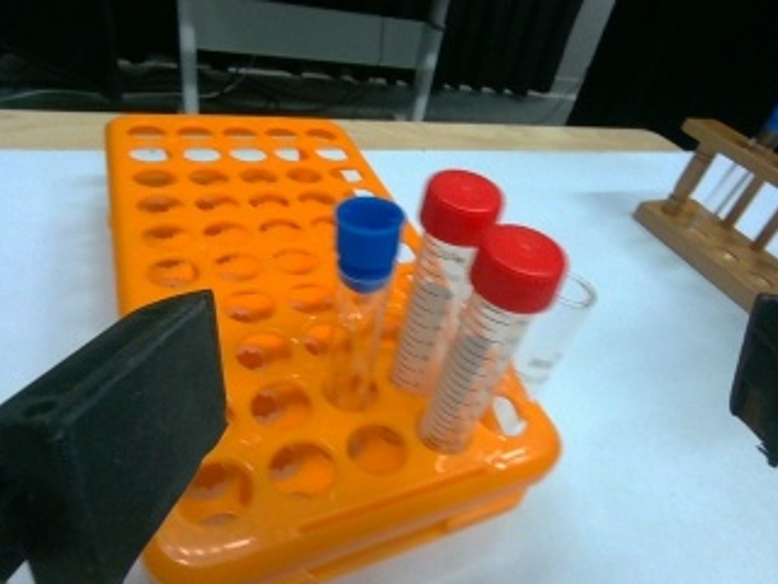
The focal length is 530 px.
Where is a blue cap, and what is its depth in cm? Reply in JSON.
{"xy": [368, 215], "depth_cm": 12.6}
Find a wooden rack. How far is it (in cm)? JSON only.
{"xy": [730, 256], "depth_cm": 38.7}
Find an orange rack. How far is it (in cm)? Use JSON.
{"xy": [322, 492], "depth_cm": 14.2}
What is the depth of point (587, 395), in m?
0.26
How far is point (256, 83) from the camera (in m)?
1.95
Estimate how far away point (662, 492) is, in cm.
22.8
